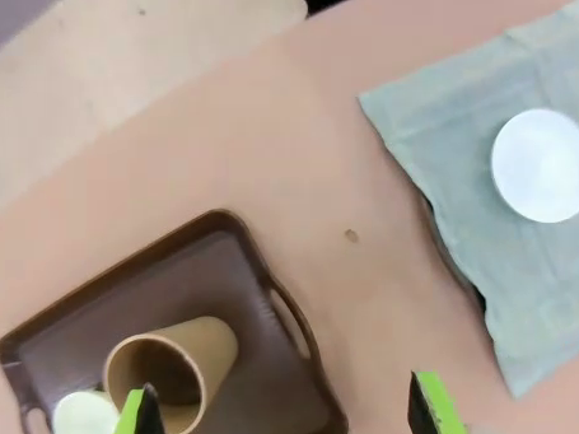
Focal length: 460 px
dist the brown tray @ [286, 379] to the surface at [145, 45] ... 1.37 meters
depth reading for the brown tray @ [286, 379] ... 0.48 meters
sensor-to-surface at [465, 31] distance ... 0.48 meters
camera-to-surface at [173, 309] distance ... 0.50 meters
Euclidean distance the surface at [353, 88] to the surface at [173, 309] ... 0.32 meters
